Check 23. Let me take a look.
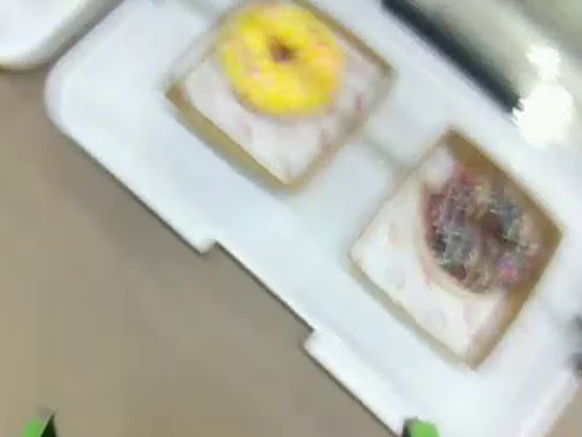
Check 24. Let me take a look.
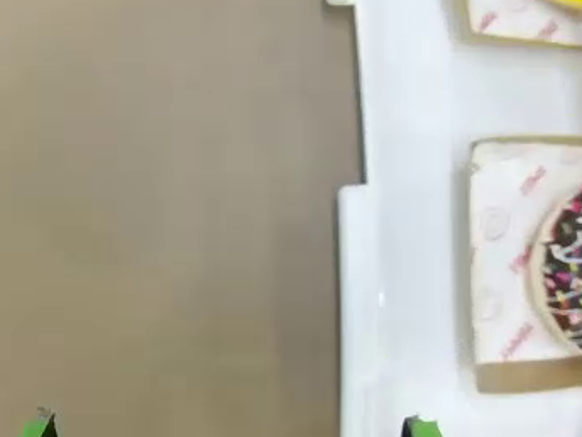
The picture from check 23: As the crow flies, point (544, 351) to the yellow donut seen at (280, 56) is 12.3 in.
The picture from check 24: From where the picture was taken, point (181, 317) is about 12.9 in away.
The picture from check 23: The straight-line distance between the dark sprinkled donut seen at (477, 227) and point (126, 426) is 11.9 in.
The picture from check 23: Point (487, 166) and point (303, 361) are 8.3 in apart.
